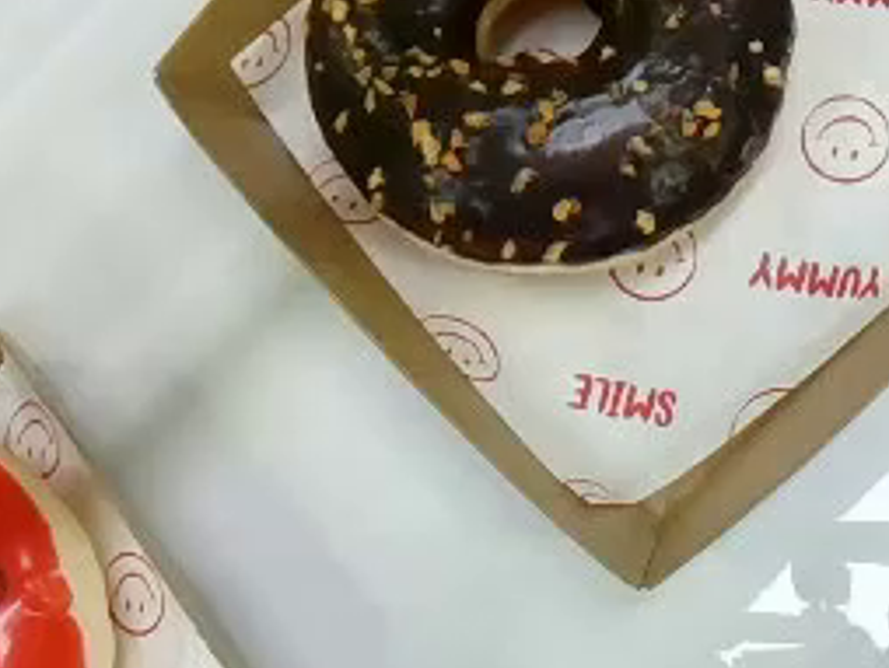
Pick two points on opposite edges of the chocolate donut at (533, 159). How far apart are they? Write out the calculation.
Physical span: about 9.0 cm
Edges: (309, 41), (792, 41)
Span in pixels = 792 - 309 = 483 px
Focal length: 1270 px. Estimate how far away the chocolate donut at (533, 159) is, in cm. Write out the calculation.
Depth = focal length * physical span / span in pixels = 1270 * 9.0 / 483 = 23.7 cm
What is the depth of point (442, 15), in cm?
22.9
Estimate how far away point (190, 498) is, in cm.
26.2
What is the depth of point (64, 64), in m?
0.28
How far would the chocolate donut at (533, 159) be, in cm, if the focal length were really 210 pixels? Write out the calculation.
Depth = focal length * physical span / span in pixels = 210 * 9.0 / 483 = 3.9 cm
